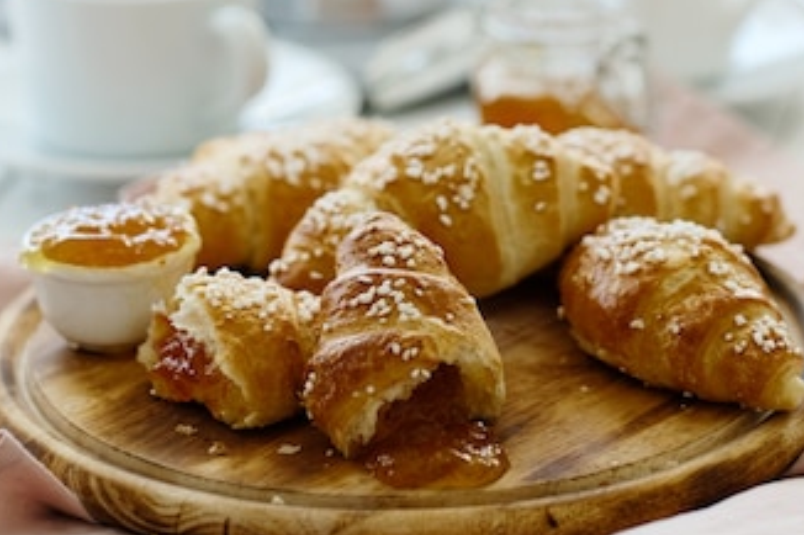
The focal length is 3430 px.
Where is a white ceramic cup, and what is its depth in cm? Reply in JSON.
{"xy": [136, 43], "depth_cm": 129.5}
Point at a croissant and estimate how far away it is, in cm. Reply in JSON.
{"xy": [509, 198], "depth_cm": 110.6}
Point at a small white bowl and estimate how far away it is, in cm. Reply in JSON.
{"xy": [109, 269], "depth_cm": 106.9}
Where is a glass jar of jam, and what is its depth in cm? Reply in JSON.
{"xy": [558, 62], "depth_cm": 124.9}
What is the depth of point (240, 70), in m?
1.310
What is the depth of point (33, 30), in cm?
130.3
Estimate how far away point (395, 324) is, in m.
1.014
